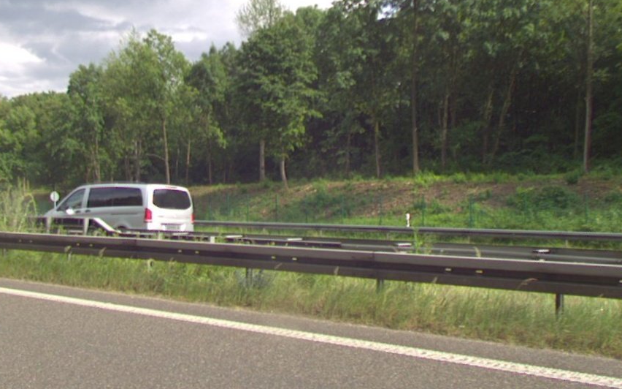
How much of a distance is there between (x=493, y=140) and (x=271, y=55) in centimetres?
1960

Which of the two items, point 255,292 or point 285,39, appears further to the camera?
point 285,39

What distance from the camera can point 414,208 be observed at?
39.7 m

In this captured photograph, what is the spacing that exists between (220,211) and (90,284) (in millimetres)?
6493

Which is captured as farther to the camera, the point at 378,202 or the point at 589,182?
the point at 378,202

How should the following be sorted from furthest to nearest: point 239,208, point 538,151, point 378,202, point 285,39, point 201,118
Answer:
point 201,118 > point 538,151 > point 285,39 > point 378,202 > point 239,208

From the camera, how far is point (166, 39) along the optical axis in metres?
62.7

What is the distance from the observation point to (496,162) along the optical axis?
175 feet

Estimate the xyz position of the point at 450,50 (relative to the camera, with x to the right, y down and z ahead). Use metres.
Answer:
(9.49, -9.73, 52.31)

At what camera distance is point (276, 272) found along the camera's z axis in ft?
30.6

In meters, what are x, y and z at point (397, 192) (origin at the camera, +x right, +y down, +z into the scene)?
(4.87, -0.10, 43.18)

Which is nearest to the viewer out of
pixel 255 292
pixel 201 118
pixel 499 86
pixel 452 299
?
pixel 452 299

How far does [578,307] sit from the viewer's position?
774cm

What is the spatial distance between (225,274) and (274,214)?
712 centimetres

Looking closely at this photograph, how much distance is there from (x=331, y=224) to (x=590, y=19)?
2090 cm

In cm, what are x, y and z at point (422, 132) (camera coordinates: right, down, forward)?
(766, -425, 5291)

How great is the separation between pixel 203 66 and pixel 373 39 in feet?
76.8

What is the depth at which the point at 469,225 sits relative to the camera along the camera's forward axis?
35.0 m

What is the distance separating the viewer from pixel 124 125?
227 feet

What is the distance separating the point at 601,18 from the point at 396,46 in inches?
482

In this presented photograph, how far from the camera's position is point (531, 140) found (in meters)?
62.1

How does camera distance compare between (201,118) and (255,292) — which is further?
(201,118)

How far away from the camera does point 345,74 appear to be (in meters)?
51.7
